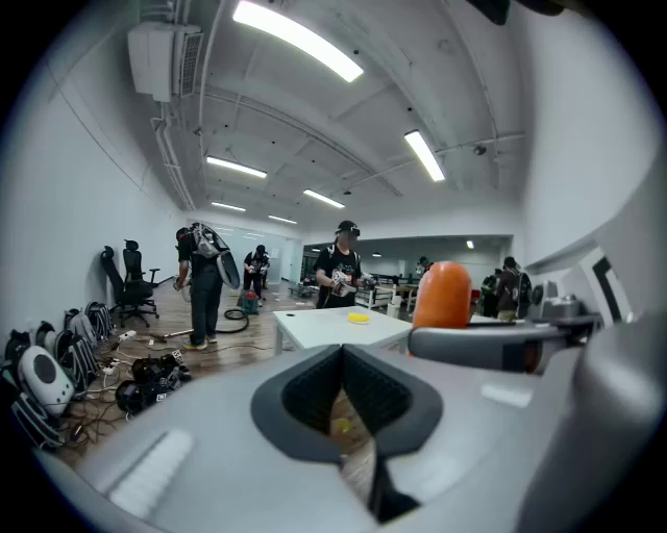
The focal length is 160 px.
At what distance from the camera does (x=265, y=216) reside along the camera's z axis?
537.0 centimetres

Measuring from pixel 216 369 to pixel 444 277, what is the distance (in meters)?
1.931

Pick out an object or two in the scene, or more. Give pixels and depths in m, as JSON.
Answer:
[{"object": "carrot", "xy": [442, 296], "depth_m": 0.113}]

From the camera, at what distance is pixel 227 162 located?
2067 mm

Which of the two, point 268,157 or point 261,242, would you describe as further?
point 261,242

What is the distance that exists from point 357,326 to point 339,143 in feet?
9.564

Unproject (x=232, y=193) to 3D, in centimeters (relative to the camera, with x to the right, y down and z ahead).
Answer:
(-329.3, -234.9, 428.4)

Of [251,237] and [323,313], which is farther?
[251,237]

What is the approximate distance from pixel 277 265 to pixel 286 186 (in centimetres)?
278.6

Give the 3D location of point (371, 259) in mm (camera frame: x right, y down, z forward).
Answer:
(1396, -247, 6043)

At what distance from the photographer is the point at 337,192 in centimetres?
425.5

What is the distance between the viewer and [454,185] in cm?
266.3

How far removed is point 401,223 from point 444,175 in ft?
5.771

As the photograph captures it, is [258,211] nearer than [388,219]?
No

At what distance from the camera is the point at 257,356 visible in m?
1.561

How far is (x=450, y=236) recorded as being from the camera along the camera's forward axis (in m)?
3.001

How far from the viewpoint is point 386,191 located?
151.53 inches

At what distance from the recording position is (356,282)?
1.412 m
